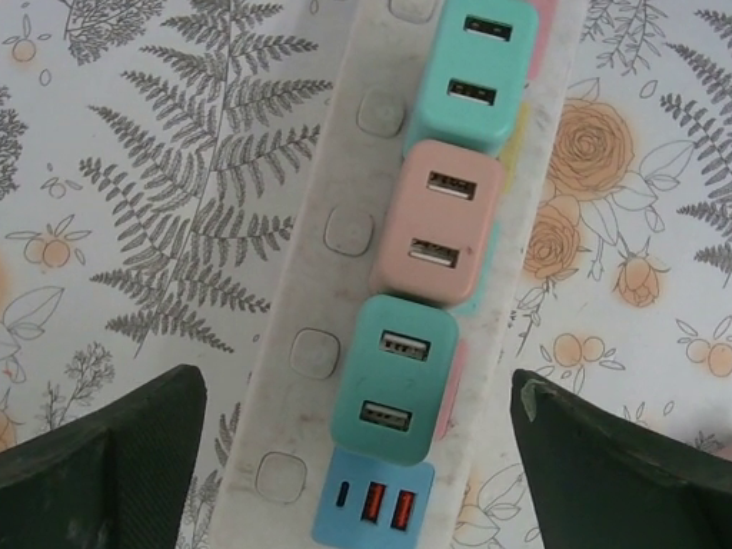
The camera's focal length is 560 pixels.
> If the white socket strip were pushed straight away from the blue outlet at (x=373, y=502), which way would it move from the camera's view, left or right?
(1) left
(2) right
1
> Taking image rows numbered from the bottom, is the row of the teal plug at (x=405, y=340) minus the row of the white socket strip negative or positive?
(1) positive
(2) negative
1
> To crop the teal plug out of this picture while leaving the white socket strip in, which edge, left or right, should the crop come from?
(1) right
(2) left
1
> If the picture loses rows of pixels from its top, does the blue outlet outlast the teal plug?
(1) no
(2) yes
2
